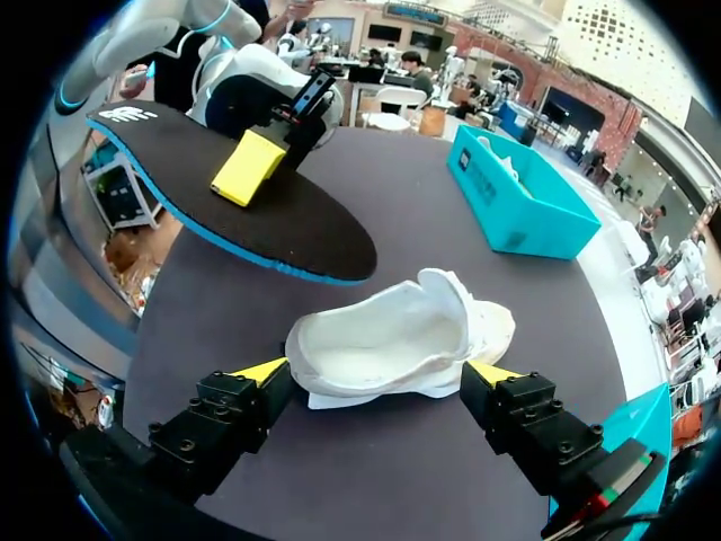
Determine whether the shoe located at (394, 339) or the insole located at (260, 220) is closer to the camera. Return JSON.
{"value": "insole"}
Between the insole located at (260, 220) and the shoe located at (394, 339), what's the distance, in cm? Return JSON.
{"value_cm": 20}
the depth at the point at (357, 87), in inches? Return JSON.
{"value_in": 67}
